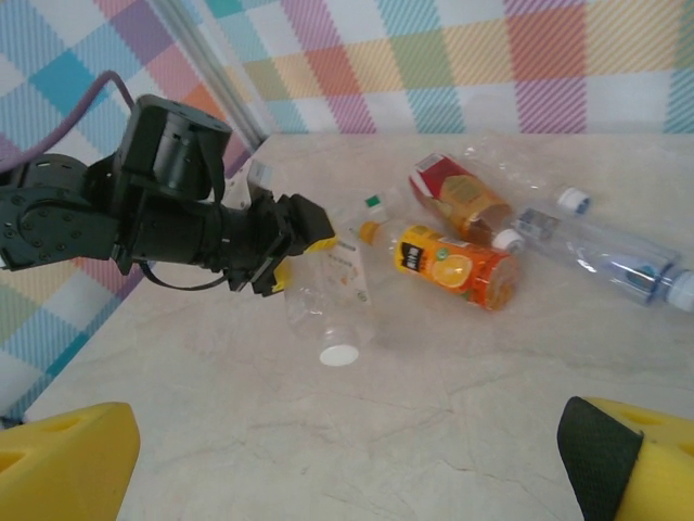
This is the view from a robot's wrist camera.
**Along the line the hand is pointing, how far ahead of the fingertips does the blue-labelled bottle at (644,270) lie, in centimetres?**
27.0 cm.

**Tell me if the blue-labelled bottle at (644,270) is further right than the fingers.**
Yes.

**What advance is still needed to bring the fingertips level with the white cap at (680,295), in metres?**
0.244 m.

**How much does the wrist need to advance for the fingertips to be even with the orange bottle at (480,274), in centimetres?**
30.8 cm.

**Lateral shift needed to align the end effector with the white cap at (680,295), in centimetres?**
28.6 cm right.

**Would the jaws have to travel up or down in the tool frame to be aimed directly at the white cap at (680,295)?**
Down.

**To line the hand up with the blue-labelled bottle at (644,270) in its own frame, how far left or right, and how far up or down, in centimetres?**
26.9 cm right, then 10.2 cm down.

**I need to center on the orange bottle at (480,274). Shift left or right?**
Right.

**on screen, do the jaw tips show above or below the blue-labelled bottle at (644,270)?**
Below.

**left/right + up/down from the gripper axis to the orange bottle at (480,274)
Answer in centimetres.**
13.6 cm right, then 12.6 cm down.

